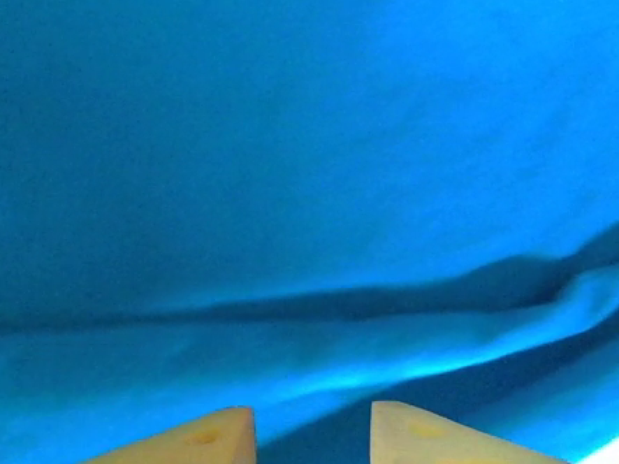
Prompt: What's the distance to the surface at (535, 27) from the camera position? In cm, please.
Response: About 13.4 centimetres.

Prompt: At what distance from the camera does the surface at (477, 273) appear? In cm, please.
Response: About 14.8 centimetres.

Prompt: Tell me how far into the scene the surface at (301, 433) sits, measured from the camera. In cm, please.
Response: About 13.9 centimetres.

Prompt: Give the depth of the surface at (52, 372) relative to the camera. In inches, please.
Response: About 4.6 inches.

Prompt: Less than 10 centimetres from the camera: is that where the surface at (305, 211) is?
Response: No.

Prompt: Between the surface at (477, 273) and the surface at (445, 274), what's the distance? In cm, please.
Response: About 1.0 centimetres.

